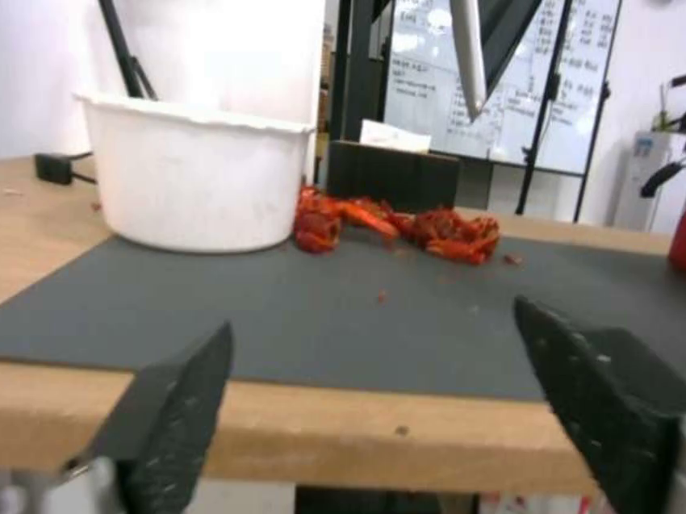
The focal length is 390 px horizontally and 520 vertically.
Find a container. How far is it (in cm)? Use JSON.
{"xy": [195, 178], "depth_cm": 32.1}
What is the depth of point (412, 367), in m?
0.233
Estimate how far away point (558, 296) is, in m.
0.386
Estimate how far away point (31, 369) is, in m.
0.185
